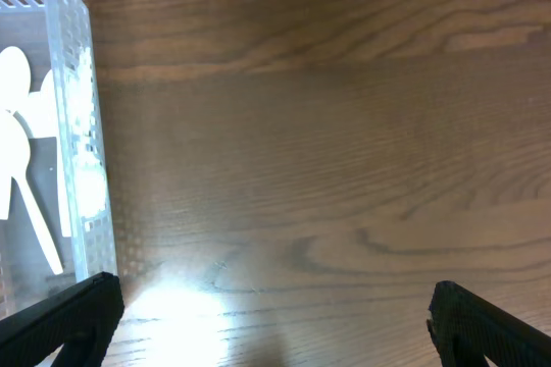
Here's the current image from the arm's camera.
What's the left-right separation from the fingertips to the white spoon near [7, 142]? 25.8 cm to the left
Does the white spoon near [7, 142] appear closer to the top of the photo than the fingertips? yes
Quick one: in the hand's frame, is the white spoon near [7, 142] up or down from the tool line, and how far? 2.5 cm down
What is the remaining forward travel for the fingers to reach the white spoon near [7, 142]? approximately 23.0 cm
